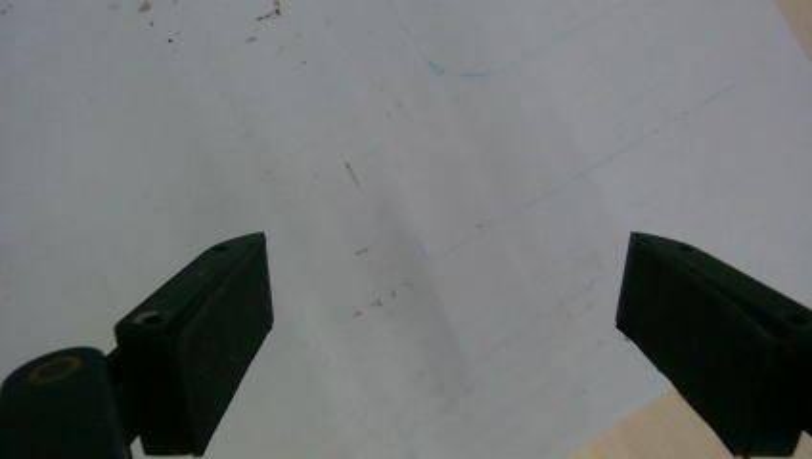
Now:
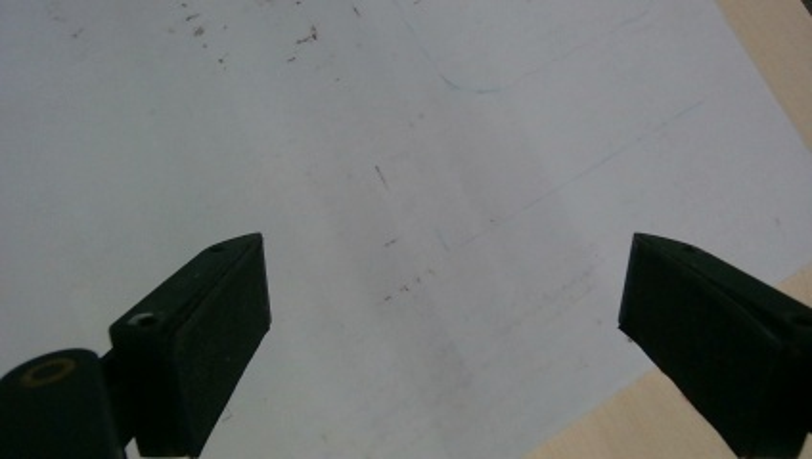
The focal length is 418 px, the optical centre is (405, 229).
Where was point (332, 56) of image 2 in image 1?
[298, 35]
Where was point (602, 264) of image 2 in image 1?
[606, 277]
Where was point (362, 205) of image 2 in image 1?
[331, 208]
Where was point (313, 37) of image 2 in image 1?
[276, 12]
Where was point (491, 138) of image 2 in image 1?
[480, 130]
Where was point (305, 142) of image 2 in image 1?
[266, 135]
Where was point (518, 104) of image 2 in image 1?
[513, 90]
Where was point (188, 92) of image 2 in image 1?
[134, 78]
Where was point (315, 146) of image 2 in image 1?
[277, 139]
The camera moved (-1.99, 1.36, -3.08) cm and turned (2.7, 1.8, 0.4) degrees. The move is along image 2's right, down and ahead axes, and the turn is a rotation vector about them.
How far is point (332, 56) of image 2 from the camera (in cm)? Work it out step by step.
In image 1: (298, 35)
Lens distortion: small
With the camera's turn undone = (298, 35) rotated by (-2.7, -1.8, -0.4) degrees = (285, 58)
Disparity in x = 285 - 332 = -47 px
Pixels from centre = 285 - 405 = -120 px
Depth = (focal length * move right - pixels from centre * move ahead) / disparity = (418 * (-1.99) - (-120) * (-3.08)) / (-47) = (-831.82 - 369.6) / (-47) = -1201.42 / (-47) = 25.6 cm
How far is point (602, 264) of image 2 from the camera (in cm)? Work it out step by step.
In image 1: (606, 277)
Lens distortion: small
With the camera's turn undone = (606, 277) rotated by (-2.7, -1.8, -0.4) degrees = (592, 295)
Disparity in y = 295 - 264 = 31 px
Pixels from centre = 295 - 229 = 66 px
Depth = (focal length * move down - pixels from centre * move ahead) / disparity = (418 * 1.36 - 66 * (-3.08)) / 31 = (568.48 - (-203.28)) / 31 = 771.76 / 31 = 24.9 cm
